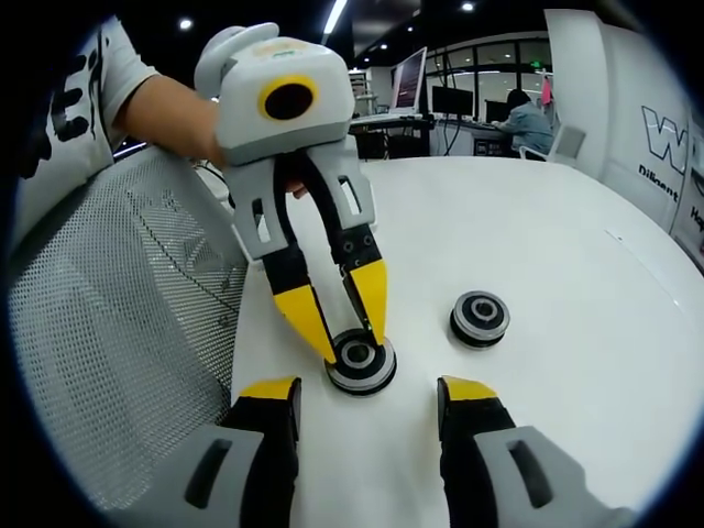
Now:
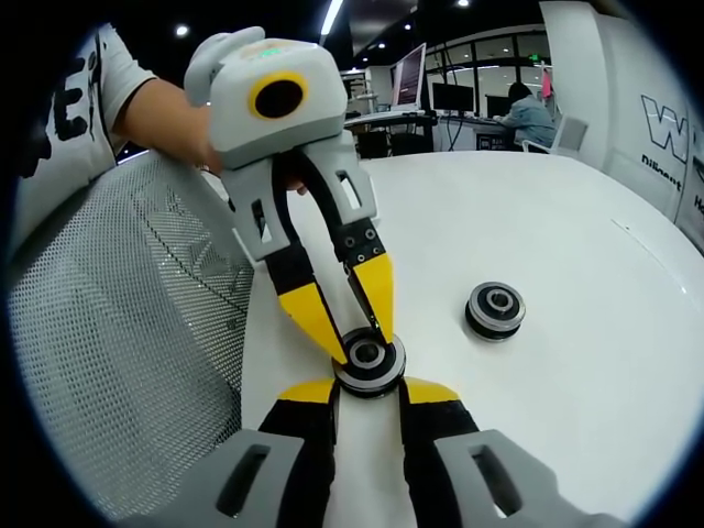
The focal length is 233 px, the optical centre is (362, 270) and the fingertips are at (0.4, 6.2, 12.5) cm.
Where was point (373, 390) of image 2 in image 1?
[363, 388]
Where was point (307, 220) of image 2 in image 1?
[305, 223]
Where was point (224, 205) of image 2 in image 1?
[220, 202]
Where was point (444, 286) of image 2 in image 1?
[433, 292]
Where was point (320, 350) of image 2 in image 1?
[311, 349]
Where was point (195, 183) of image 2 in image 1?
[190, 180]
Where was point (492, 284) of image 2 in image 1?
[477, 293]
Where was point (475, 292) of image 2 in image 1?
[460, 300]
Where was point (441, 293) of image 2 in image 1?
[429, 298]
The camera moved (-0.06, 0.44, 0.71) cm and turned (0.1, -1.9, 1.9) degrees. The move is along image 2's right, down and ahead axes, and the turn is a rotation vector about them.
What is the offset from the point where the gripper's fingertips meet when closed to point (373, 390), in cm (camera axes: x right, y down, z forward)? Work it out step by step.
In image 1: (363, 388)
Lens distortion: small
With the camera's turn undone = (363, 388) rotated by (-0.1, 1.9, -1.9) degrees = (375, 388)
Shift in x = 375 - 373 = 2 px, too small to triangulate
Estimated depth: about 11.0 cm
Right of the camera: about 0.5 cm
Down from the camera: about 6.3 cm
Offset = (right, down, depth) - fingertips = (0.5, 6.3, 11.0) - (0.4, 6.2, 12.5) = (0.1, 0.1, -1.5) cm
Between the fingers? yes
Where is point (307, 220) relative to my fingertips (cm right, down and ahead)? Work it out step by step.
In image 1: (305, 223)
Lens distortion: small
With the camera's turn undone = (305, 223) rotated by (-0.1, 1.9, -1.9) degrees = (312, 226)
Shift in y = 226 - 220 = 6 px, too small to triangulate
Estimated depth: about 30.7 cm
Right of the camera: about -7.6 cm
Down from the camera: about -6.8 cm
Offset = (right, down, depth) - fingertips = (-7.6, -6.8, 30.7) - (0.4, 6.2, 12.5) = (-8.0, -13.0, 18.2) cm
Between the fingers? no
